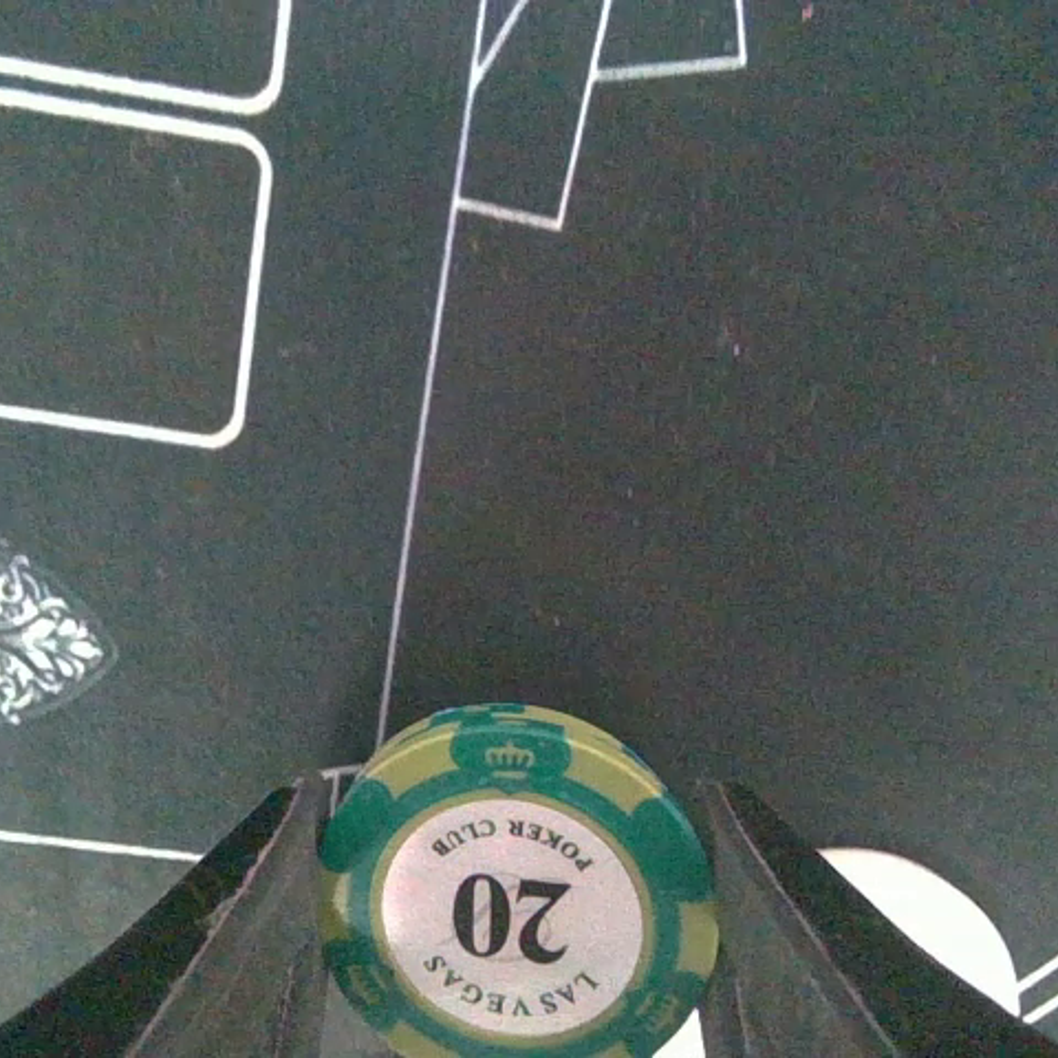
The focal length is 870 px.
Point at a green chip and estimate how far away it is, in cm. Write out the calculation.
Location: (521, 898)
Opposite edges: (327, 881), (710, 881)
Size in pixels = 710 - 327 = 383 px
True size ≈ 3.7 cm
Distance = focal length · true size / size in pixels = 870 · 3.7 / 383 = 8.4 cm
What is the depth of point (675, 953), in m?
0.058
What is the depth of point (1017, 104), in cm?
9.4
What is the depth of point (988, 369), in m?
0.099
